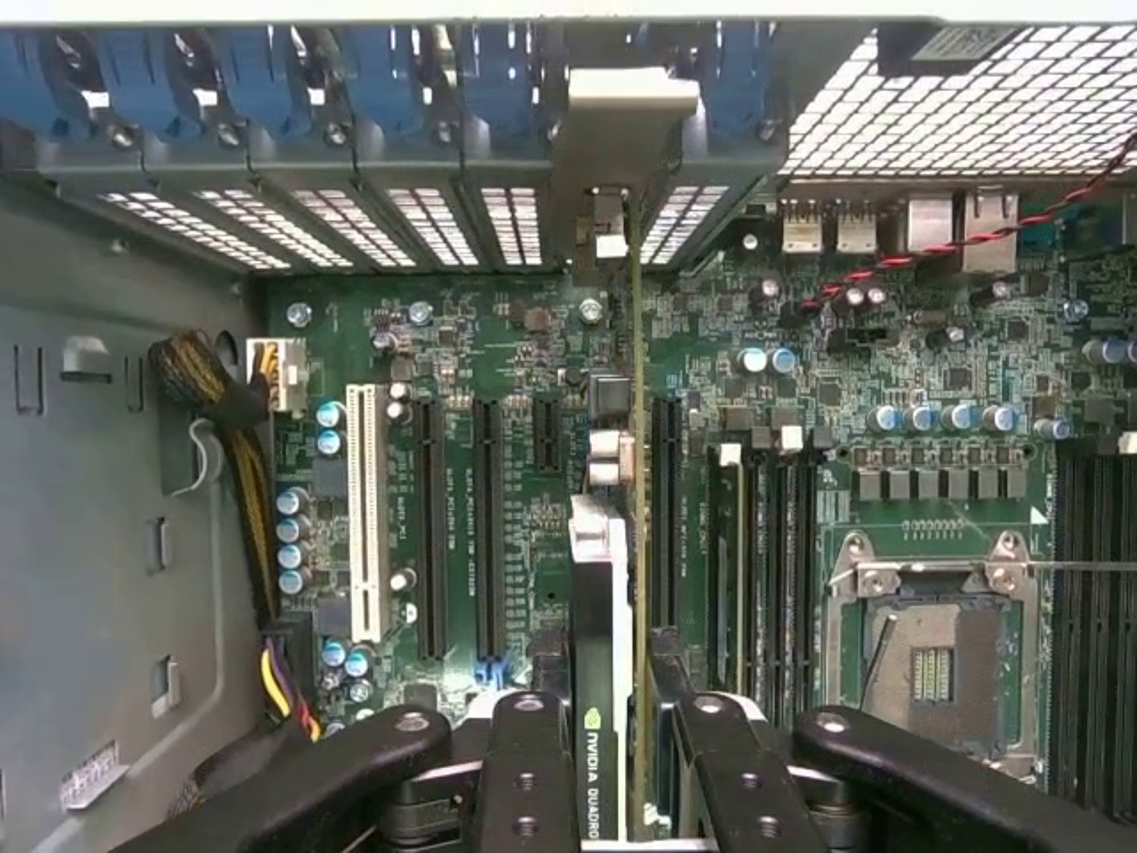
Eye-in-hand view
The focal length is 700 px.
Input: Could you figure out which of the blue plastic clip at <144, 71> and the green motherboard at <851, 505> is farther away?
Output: The green motherboard
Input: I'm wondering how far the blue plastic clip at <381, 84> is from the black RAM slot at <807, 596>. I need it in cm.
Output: 20.6 centimetres
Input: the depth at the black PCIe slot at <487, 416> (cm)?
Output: 23.5 centimetres
